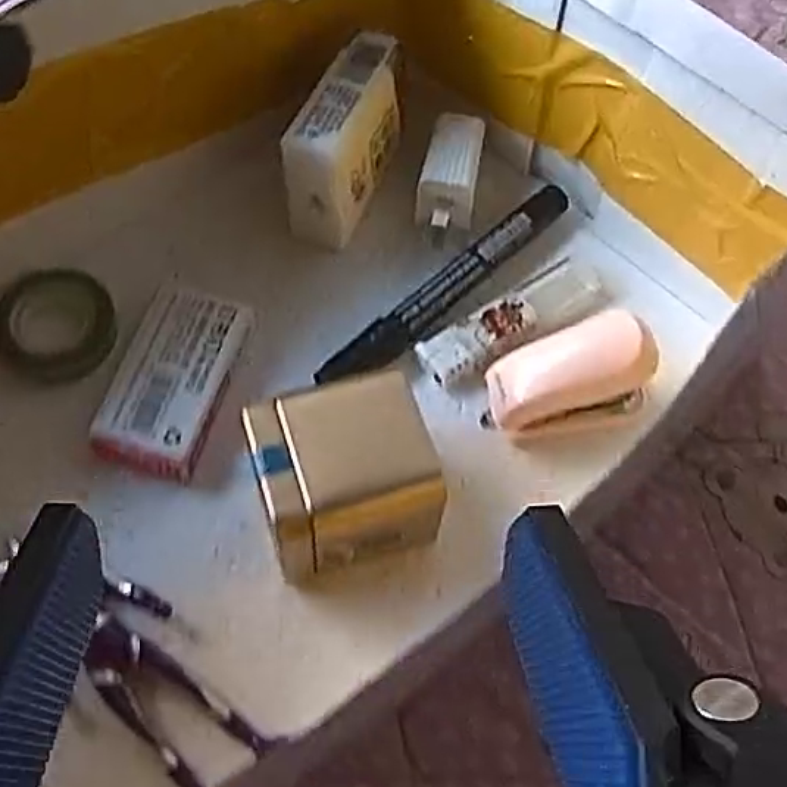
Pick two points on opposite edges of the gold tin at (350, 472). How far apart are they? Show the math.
Real size ≈ 5.2 cm
Opposite edges: (262, 497), (436, 449)
Apparent size = √((436 - 262)² + (497 - 449)²) = 180 px
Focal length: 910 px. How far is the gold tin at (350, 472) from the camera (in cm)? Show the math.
Distance = focal length × real size / apparent size = 910 × 5.2 / 180 = 26.3 cm
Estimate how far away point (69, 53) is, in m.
0.300
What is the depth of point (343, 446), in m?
0.261
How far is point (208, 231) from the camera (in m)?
0.372
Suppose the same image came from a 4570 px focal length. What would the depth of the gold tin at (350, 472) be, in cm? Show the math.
Distance = focal length × real size / apparent size = 4570 × 5.2 / 180 = 132.0 cm
